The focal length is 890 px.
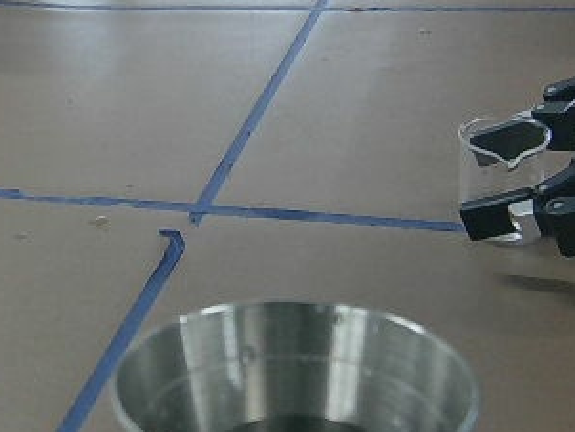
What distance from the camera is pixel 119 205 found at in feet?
1.908

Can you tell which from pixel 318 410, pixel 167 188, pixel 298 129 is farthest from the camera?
pixel 298 129

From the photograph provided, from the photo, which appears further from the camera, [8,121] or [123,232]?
[8,121]

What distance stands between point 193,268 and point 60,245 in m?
0.091

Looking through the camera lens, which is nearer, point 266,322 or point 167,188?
point 266,322

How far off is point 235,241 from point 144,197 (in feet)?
0.286

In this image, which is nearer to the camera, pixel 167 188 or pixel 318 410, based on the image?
pixel 318 410

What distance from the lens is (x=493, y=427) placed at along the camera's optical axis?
39.7cm

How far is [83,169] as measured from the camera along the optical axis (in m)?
0.627

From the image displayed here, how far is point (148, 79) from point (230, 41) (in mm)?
109

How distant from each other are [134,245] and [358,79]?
284 millimetres

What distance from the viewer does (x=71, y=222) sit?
565 millimetres

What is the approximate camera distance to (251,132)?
2.180ft

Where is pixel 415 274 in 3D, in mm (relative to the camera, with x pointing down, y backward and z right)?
(32, -497, 70)

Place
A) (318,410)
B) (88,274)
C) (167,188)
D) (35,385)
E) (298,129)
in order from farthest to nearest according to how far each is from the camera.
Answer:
(298,129)
(167,188)
(88,274)
(35,385)
(318,410)

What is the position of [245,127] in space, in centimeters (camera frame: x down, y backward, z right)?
(-6.7, -67.1, -3.2)

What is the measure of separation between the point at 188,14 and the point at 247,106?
25.2 centimetres

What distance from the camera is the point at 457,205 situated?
1.834 feet

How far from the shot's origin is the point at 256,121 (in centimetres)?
68.0

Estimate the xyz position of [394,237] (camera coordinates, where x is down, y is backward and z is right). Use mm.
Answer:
(13, -531, 63)

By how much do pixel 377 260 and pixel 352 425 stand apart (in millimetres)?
309

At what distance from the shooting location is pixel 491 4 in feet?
2.877

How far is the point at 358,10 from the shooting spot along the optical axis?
892mm
